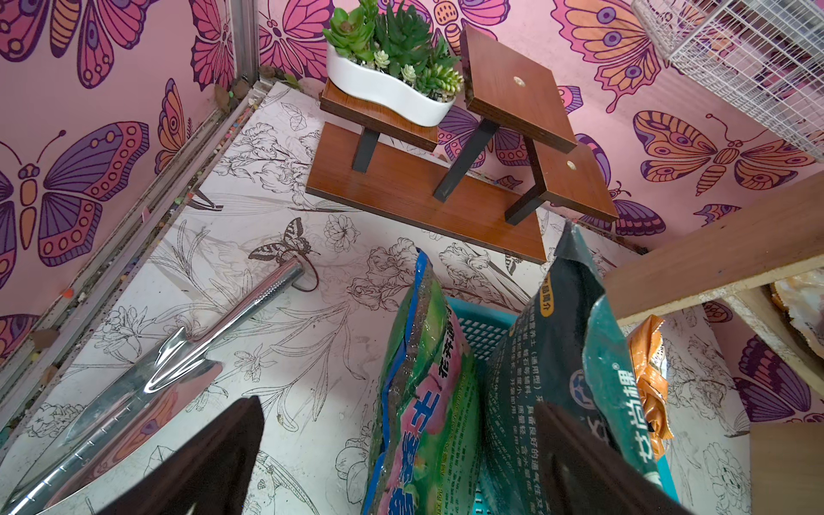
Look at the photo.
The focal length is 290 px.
gripper-frame in-plane end effector move to the bag located at 425,458:
Right by 2 cm / down by 13 cm.
measured depth of the bag located at 425,458:
21 cm.
